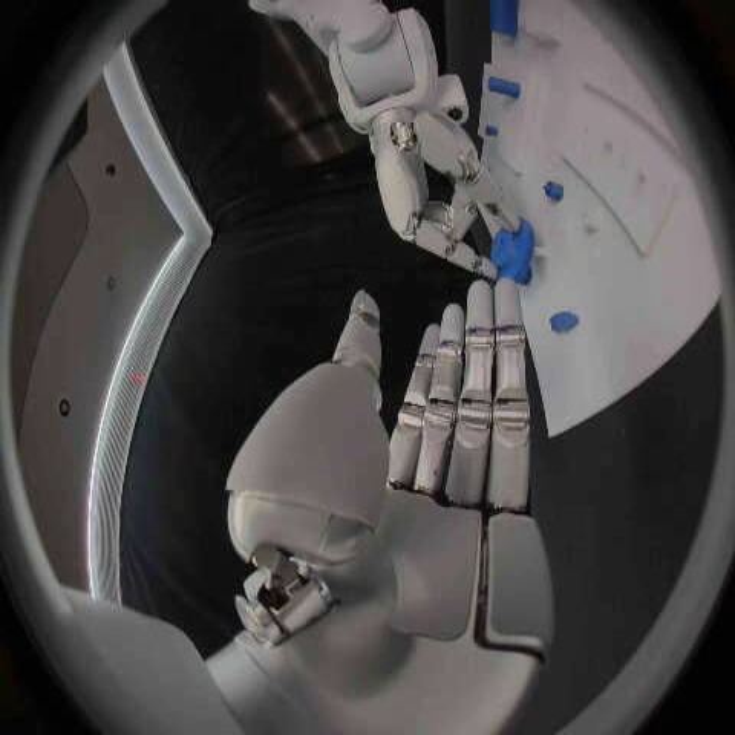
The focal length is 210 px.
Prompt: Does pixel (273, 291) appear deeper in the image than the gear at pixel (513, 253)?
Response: Yep

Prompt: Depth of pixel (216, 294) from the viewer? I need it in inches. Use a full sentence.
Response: From the lens, pixel (216, 294) is about 40.9 inches away.

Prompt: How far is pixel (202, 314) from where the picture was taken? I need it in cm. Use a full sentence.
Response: The distance from the camera to pixel (202, 314) is 99.0 centimetres.

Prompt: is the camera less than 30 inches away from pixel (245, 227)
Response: Nope

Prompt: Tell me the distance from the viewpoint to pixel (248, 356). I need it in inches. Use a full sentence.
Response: Along the camera's viewing axis, pixel (248, 356) is 33.4 inches out.

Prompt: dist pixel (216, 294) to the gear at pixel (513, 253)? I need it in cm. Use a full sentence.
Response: As the crow flies, pixel (216, 294) to the gear at pixel (513, 253) is 141.5 centimetres.

